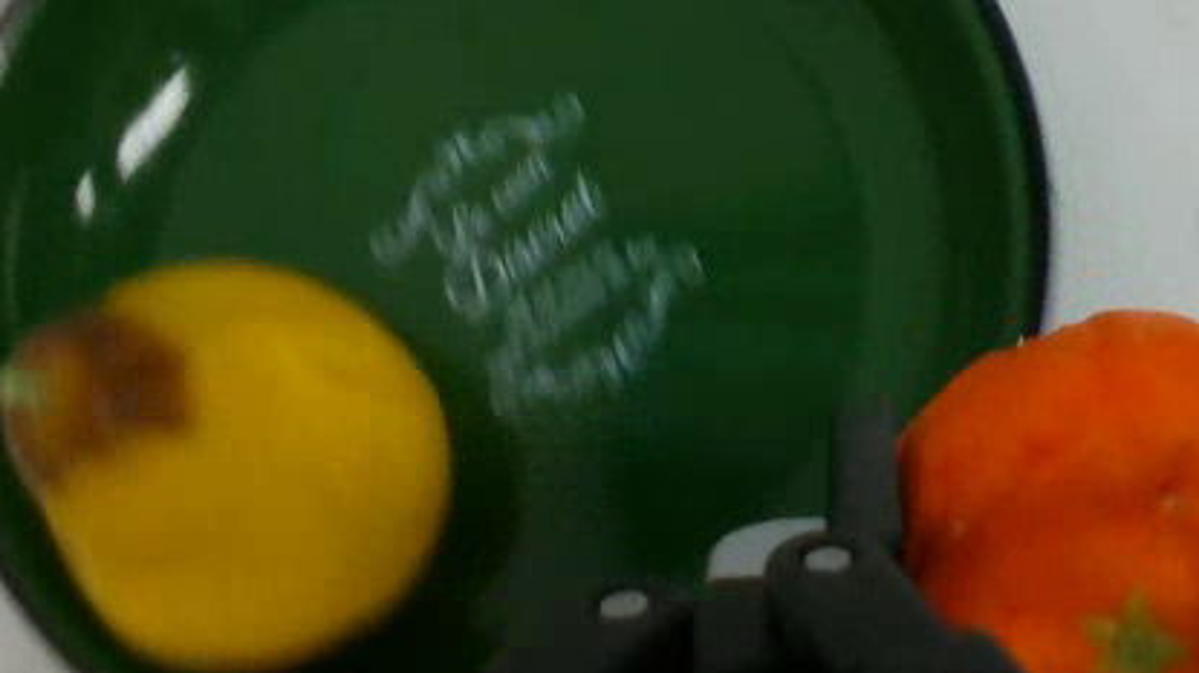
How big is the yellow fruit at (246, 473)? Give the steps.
Actual span ≈ 7.5 cm
Edge pixels: (128, 283), (348, 636)
Span in pixels = √((348 - 128)² + (636 - 283)²) = 416 px
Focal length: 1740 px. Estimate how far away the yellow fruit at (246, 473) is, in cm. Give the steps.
Distance = focal length × actual span / span in pixels = 1740 × 7.5 / 416 = 31.4 cm
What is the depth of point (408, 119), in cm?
37.9
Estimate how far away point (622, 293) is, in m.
0.368
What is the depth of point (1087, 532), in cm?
17.0
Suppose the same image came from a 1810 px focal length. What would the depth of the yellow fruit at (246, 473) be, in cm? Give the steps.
Distance = focal length × actual span / span in pixels = 1810 × 7.5 / 416 = 32.6 cm
